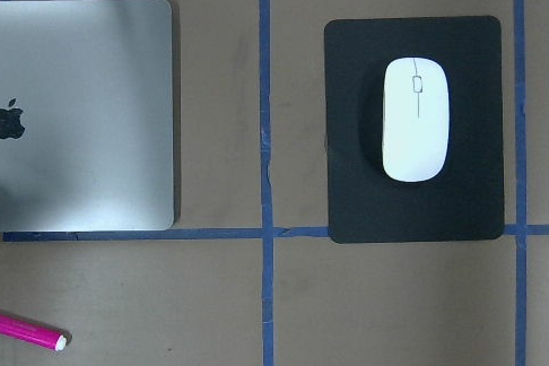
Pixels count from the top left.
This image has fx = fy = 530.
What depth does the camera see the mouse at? 466 millimeters.
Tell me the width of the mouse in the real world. 58 millimeters.
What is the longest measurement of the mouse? 111 millimeters.
